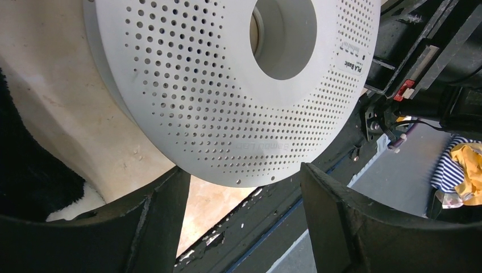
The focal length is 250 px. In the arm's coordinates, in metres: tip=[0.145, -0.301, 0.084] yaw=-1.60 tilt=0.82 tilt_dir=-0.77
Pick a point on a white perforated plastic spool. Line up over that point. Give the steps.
White perforated plastic spool: at (241, 119)
Spot straight below the gripper: (236, 163)
Offset right in the image ≈ 0.003 m
Offset up in the image ≈ 0.029 m
Image right, in the arm's axes = (cos(yaw), sin(yaw)) = (cos(-1.60), sin(-1.60)) = (-0.029, -1.000)
Image up, in the arm's axes = (-sin(yaw), cos(yaw)) = (1.000, -0.029)
Move = offset right * image right + offset up * image up = 0.003 * (-0.029, -1.000) + 0.029 * (1.000, -0.029) = (0.029, -0.004) m
Goal = tip + move = (0.145, -0.301) + (0.029, -0.004) = (0.174, -0.305) m
Distance to move = sqrt(0.029^2 + (-0.004)^2) = 0.029 m
Lined up to begin with (within 0.02 m)? 0.029 >= 0.02, so no
